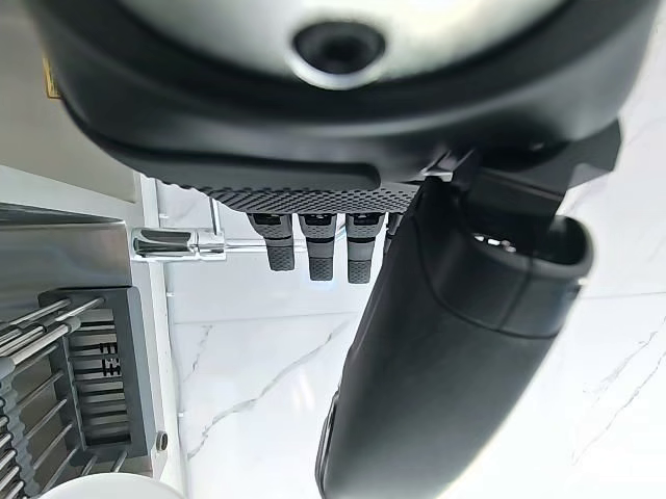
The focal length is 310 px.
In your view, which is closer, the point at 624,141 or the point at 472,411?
the point at 472,411

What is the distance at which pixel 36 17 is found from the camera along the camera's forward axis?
4.3cm

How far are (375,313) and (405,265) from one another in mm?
16

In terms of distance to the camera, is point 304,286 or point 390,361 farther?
point 304,286

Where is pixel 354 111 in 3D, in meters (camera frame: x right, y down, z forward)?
(0.001, -0.026, 0.054)

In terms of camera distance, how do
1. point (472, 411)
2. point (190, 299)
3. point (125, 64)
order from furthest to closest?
1. point (190, 299)
2. point (472, 411)
3. point (125, 64)

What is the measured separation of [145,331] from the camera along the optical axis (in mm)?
376

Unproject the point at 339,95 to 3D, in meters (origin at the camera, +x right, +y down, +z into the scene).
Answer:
(-0.001, -0.028, 0.052)

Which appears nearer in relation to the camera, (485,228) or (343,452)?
(485,228)

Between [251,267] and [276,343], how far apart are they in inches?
5.54

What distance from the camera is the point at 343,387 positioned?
91mm

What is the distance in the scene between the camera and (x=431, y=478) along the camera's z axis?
0.081 m

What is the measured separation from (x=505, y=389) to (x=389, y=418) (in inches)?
1.11

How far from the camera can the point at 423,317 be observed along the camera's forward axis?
0.068 metres

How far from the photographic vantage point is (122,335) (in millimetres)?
349

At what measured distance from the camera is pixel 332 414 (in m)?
0.096

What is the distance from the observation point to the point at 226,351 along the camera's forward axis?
1.737 feet

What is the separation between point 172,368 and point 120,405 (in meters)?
0.147

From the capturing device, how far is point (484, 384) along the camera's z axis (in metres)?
0.069

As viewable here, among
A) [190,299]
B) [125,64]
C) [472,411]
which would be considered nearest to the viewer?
[125,64]

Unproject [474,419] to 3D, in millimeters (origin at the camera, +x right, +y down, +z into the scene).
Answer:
(29, 36, 73)

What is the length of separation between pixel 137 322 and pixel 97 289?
56 mm

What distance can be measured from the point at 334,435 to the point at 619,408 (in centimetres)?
79.6
